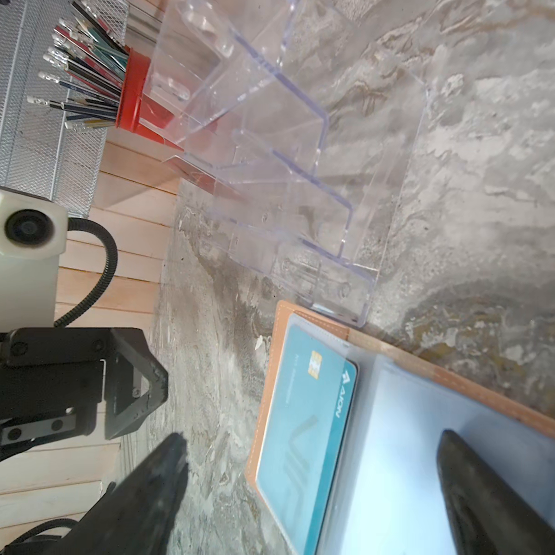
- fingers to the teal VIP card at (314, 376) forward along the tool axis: 55 millimetres
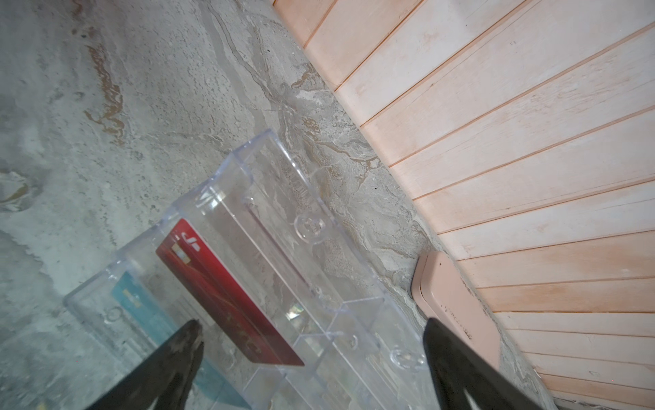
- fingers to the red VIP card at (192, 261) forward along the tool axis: 22 millimetres
